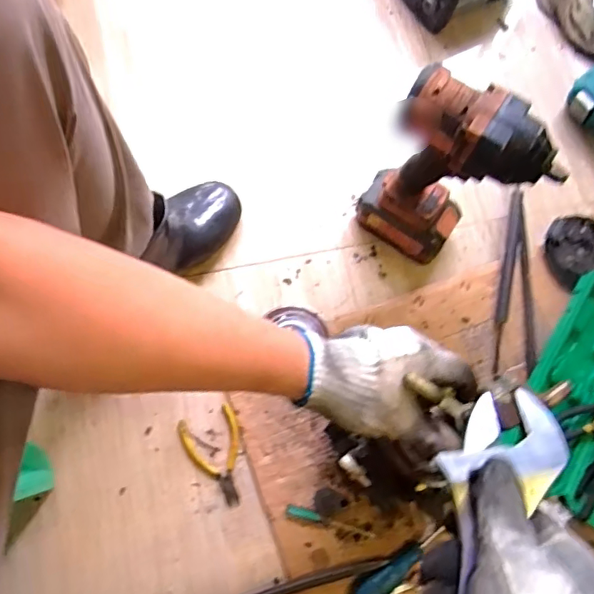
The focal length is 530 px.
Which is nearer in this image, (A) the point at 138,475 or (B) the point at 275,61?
(A) the point at 138,475

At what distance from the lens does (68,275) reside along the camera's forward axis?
291 mm

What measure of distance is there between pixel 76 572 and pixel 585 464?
2.031 feet

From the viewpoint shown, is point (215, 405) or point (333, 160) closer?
point (215, 405)

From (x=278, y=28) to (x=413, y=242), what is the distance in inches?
29.56

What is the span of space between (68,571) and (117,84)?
3.587 feet

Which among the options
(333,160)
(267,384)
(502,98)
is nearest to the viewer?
(267,384)

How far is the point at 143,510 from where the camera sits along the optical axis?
2.108ft

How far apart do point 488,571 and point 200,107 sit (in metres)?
1.31

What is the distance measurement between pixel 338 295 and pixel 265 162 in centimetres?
80.9

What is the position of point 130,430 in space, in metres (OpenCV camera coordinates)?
(-0.209, 0.167, 0.667)

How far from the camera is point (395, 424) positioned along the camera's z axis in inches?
14.75

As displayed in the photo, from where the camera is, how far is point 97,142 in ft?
1.27

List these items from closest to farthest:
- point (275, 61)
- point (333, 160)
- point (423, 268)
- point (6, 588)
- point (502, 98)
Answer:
point (502, 98)
point (6, 588)
point (423, 268)
point (275, 61)
point (333, 160)

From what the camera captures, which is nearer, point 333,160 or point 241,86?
point 241,86

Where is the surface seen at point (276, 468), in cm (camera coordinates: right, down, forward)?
(-2.5, 21.1, 65.4)

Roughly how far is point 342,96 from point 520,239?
0.74 metres

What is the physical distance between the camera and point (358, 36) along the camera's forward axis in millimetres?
1204

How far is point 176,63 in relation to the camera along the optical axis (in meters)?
1.27

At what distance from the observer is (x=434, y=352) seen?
0.39m

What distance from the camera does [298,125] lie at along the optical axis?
1386 millimetres

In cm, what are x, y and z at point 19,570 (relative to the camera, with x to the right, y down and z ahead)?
(-32.2, 31.8, 61.8)

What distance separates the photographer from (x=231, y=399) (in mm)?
679
